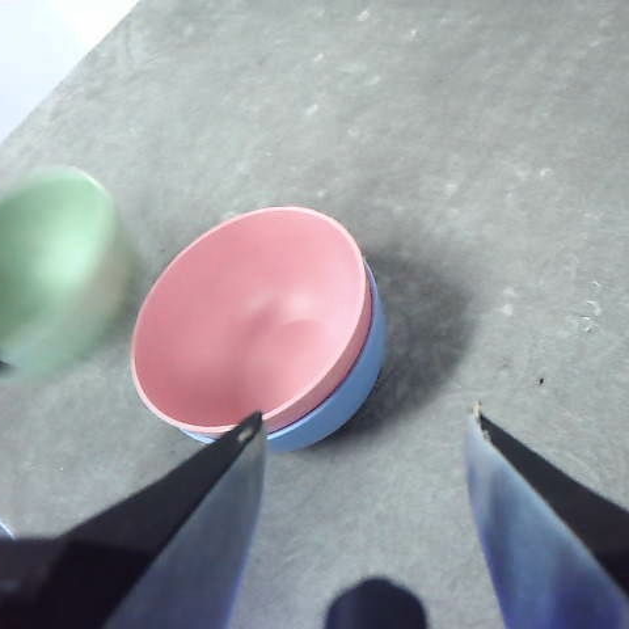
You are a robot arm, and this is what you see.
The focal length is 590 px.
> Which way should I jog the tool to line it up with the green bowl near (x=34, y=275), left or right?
left
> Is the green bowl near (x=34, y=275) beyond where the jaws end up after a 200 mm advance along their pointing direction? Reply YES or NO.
YES
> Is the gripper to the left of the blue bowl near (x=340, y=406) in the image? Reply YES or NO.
NO
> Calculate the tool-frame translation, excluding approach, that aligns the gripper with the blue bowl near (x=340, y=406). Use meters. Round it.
0.01 m to the left; 0.09 m down
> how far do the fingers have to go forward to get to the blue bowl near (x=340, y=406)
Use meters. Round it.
0.17 m
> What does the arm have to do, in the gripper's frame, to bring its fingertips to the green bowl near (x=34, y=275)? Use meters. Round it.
0.25 m to the left; 0.06 m down; 0.31 m forward
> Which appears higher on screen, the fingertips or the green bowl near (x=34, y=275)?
the green bowl near (x=34, y=275)
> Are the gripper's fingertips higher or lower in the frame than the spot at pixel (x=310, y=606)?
higher
